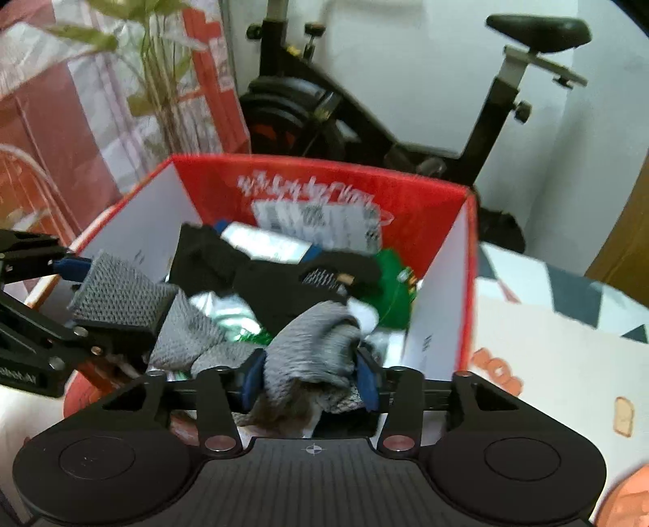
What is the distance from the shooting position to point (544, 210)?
2.393 feet

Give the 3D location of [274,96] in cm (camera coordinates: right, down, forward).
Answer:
(-10.4, -51.0, 71.3)

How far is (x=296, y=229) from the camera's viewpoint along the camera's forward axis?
29.8cm

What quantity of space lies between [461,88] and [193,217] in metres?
0.865

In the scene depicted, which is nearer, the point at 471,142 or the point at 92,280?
the point at 92,280

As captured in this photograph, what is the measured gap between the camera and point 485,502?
0.124 feet

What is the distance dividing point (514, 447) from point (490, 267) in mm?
322

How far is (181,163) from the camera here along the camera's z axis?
0.287m

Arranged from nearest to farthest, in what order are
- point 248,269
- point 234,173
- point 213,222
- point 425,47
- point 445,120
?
point 248,269 < point 234,173 < point 213,222 < point 425,47 < point 445,120

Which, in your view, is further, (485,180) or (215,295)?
(485,180)

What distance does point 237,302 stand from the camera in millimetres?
247

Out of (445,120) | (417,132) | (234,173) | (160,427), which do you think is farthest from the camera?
(417,132)

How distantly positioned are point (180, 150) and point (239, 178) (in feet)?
1.403

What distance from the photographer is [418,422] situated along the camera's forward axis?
6.9 centimetres

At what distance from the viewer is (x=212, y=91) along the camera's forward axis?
0.586 meters

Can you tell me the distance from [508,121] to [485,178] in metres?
0.240

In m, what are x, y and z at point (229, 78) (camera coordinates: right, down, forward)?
(-0.207, -0.508, 0.611)

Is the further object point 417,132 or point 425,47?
point 417,132

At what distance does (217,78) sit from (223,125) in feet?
0.407

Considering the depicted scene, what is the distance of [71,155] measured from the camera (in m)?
0.365

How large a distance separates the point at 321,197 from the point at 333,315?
146 mm

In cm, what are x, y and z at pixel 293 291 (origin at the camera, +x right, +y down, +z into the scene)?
(-1.3, 0.6, 21.6)

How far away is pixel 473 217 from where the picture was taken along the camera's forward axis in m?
0.186
